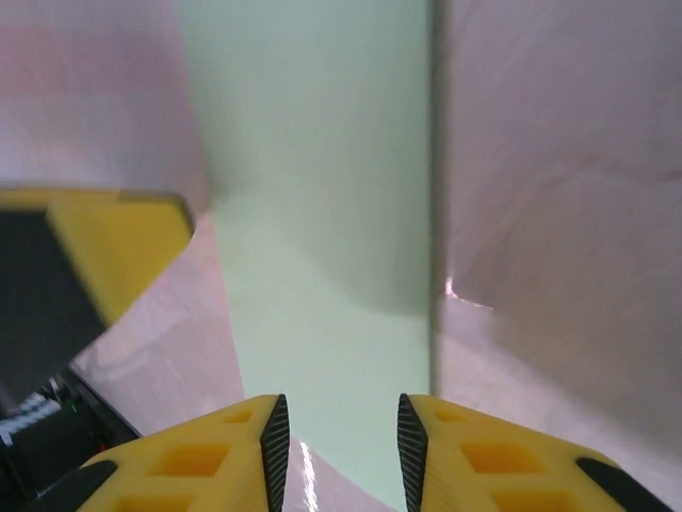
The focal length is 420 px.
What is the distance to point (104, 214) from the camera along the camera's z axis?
115 millimetres

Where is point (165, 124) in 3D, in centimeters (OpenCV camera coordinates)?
(-6.7, -5.3, 16.5)

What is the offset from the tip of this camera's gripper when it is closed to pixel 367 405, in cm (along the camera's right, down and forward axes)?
(0.9, 1.5, 4.8)

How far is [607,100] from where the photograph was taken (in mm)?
71

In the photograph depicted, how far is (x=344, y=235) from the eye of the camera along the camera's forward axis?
0.122m

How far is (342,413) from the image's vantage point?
0.495ft

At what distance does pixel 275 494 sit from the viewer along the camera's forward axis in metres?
0.083

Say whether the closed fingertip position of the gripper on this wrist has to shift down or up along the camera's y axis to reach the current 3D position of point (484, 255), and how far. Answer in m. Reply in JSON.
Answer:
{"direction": "up", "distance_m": 0.036}

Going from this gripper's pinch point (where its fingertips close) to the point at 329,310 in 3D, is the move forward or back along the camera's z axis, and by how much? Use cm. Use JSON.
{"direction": "forward", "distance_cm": 4.4}

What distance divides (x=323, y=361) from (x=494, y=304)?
7.0 cm

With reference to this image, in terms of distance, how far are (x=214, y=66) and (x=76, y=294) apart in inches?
3.20

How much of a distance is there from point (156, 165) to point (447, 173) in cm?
13.6

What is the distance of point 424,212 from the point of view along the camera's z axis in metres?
0.102

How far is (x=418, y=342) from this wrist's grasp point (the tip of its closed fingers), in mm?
34

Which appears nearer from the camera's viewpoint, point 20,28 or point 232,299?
point 232,299

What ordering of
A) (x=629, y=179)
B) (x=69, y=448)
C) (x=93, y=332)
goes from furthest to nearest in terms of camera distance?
(x=69, y=448) → (x=93, y=332) → (x=629, y=179)

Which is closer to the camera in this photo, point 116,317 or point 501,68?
point 501,68

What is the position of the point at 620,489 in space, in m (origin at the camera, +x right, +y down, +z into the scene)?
(0.037, 0.030, 0.055)

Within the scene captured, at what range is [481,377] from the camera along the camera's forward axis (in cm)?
10.7

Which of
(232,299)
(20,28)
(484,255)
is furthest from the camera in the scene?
(20,28)

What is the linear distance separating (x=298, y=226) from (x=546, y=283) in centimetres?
7.4

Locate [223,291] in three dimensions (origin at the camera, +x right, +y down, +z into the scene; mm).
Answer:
(-48, 15, 178)

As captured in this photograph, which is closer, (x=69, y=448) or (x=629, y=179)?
(x=629, y=179)

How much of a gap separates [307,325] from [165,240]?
55 mm

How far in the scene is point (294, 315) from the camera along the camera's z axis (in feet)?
0.494

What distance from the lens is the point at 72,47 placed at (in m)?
0.196
